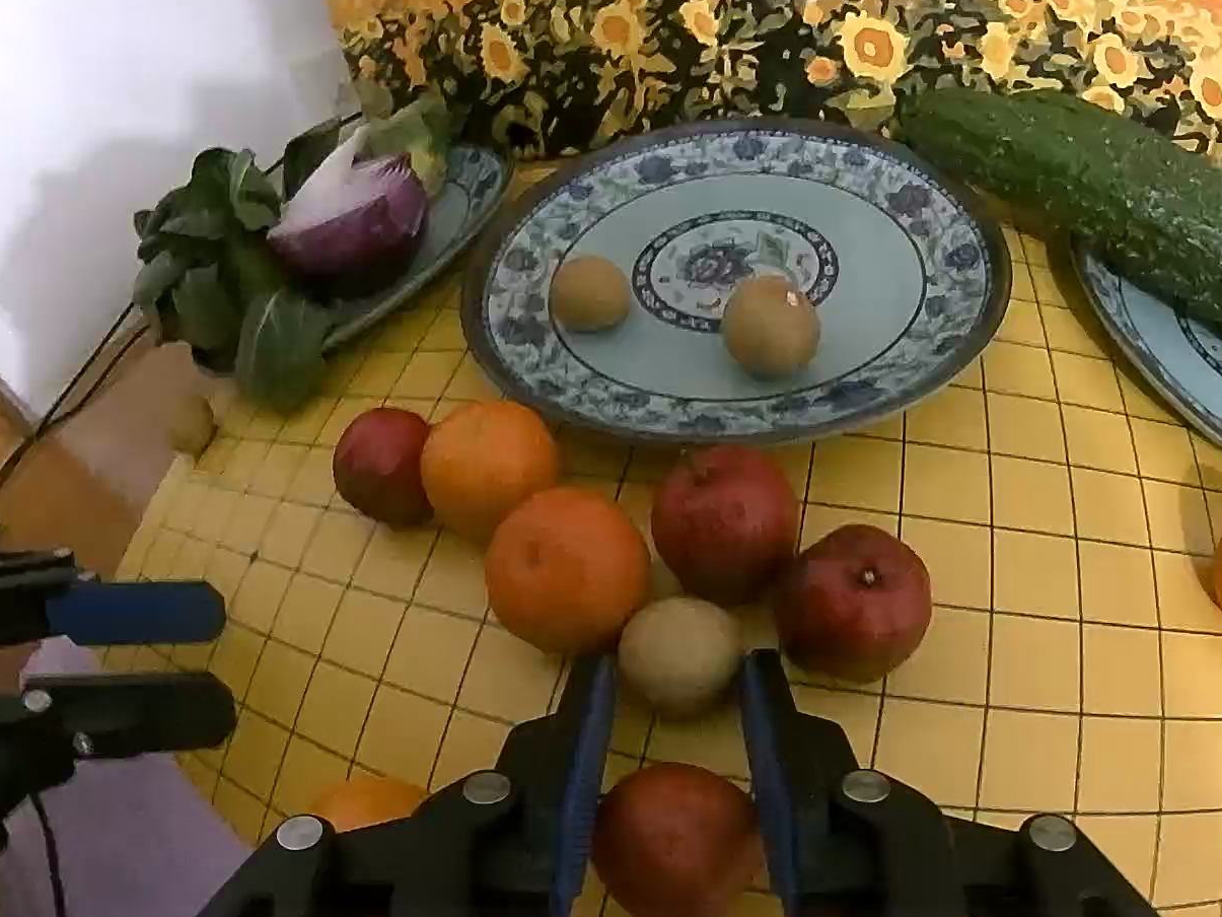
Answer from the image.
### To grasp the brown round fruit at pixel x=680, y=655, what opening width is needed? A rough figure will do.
2 centimetres

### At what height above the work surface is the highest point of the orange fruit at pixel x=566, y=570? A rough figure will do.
3 centimetres

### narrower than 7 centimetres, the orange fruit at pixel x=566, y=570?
yes

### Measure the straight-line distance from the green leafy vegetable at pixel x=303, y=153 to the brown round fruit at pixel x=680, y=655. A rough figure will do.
27 centimetres

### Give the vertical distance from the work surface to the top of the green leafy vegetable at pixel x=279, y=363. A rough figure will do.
4 centimetres

